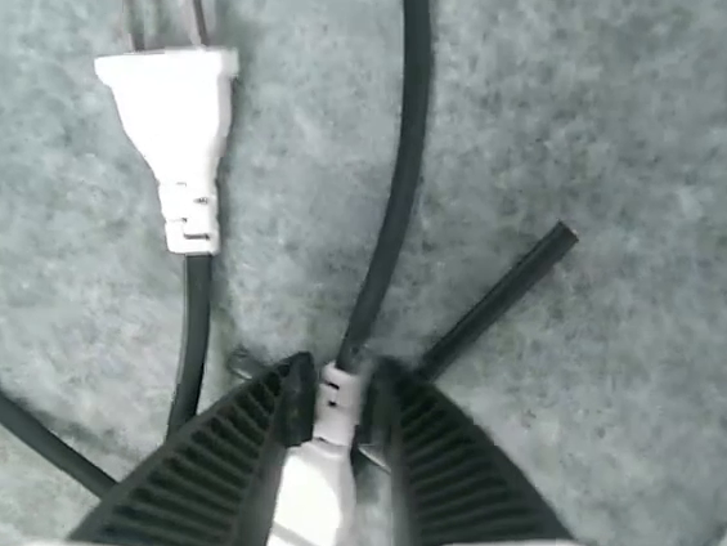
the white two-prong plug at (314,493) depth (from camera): 0.12 m
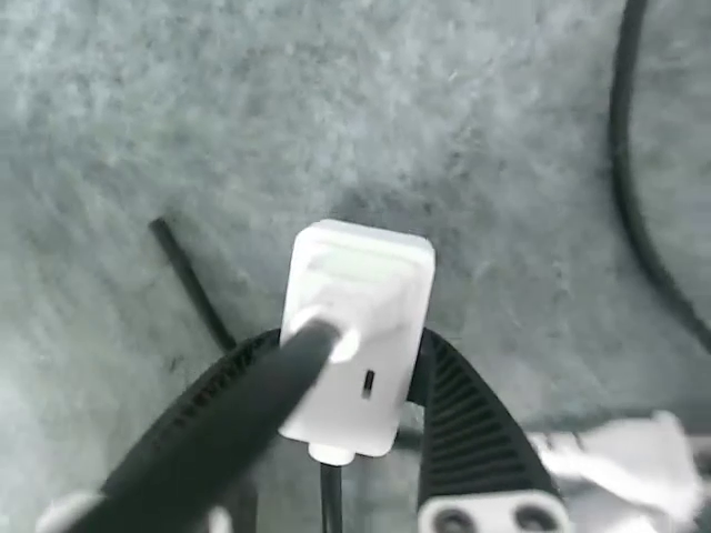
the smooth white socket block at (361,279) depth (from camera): 0.10 m
